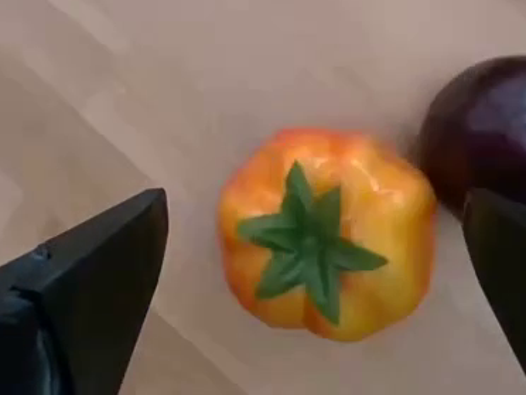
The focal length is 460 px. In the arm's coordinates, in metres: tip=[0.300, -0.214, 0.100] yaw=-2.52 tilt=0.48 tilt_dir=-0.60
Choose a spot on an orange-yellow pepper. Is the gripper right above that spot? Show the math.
Orange-yellow pepper: at (326, 232)
Spot straight below the gripper: (323, 209)
Gap right in the image ~ 0.001 m
Gap up in the image ~ -0.007 m
Image right, in the arm's axes = (cos(yaw), sin(yaw)) = (cos(-2.52), sin(-2.52)) = (-0.813, -0.582)
Image up, in the arm's axes = (-sin(yaw), cos(yaw)) = (0.582, -0.813)
Move = gap right * image right + gap up * image up = 0.001 * (-0.813, -0.582) + (-0.007) * (0.582, -0.813) = (-0.005, 0.005) m
New position = tip + move = (0.300, -0.214) + (-0.005, 0.005) = (0.295, -0.209) m
Length of the move = sqrt((-0.005)**2 + 0.005**2) = 0.007 m
Lined up (within 0.02 m)? 0.007 < 0.02, so yes
